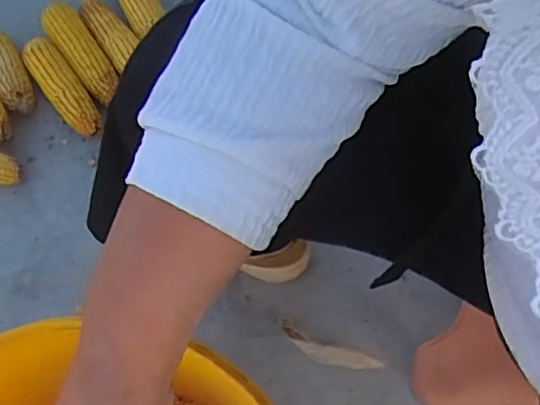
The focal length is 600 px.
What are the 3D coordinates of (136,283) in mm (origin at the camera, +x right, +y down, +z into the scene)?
(-59, 36, 261)

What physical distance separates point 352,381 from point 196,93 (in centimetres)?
52.0

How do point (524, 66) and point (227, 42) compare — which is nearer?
point (524, 66)

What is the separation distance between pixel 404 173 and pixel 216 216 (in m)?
0.169

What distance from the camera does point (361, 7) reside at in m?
0.252

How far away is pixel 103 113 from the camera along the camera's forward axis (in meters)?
0.771

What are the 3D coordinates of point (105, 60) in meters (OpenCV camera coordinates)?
(-0.221, -0.191, 0.791)

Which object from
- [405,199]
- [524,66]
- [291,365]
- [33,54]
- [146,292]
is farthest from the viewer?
[33,54]

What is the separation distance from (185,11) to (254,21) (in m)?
0.126

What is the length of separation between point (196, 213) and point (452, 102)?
0.563ft

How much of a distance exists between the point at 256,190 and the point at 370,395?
49.8cm

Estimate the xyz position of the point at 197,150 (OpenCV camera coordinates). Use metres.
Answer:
(-0.033, -0.023, 0.266)

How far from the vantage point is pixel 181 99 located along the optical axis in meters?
0.274

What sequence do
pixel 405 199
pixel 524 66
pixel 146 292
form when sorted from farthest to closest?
pixel 405 199 → pixel 146 292 → pixel 524 66

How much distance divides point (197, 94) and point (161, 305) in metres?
0.097

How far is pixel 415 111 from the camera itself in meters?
0.352

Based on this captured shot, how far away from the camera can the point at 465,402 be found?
66.2 cm

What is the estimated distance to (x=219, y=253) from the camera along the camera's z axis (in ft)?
0.911

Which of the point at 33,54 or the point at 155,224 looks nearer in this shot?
the point at 155,224

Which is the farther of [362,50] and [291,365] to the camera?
[291,365]

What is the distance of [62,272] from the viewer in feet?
2.391

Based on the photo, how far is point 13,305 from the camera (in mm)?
703

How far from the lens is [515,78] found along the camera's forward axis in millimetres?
215
